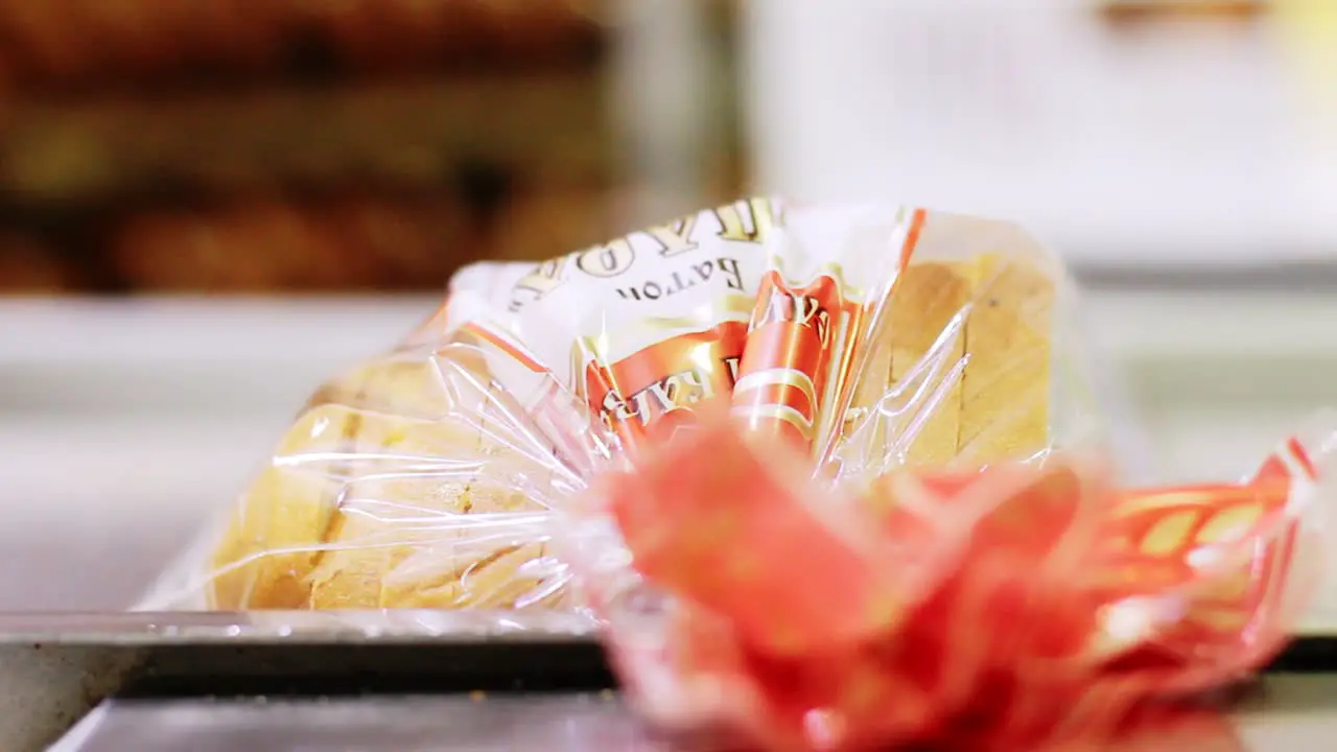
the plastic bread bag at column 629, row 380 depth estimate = 397 mm
